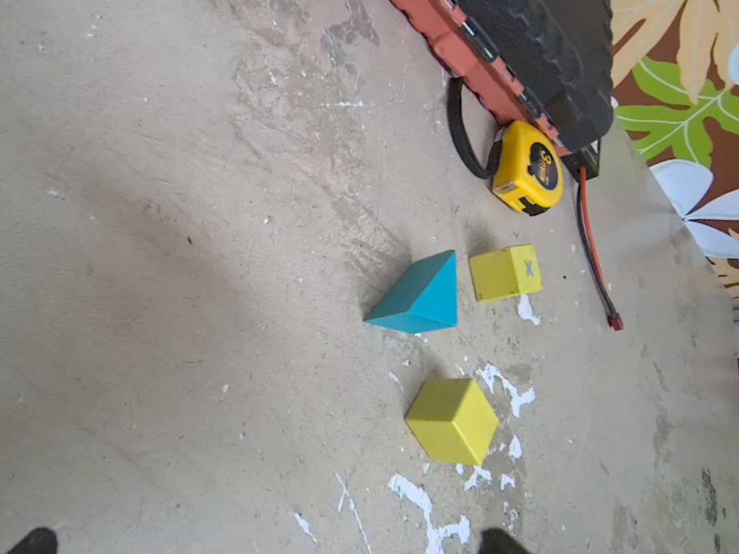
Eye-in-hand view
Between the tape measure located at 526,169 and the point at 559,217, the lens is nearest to the tape measure located at 526,169.
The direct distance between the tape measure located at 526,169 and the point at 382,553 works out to 0.259 m.
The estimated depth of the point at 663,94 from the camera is 0.628 m.
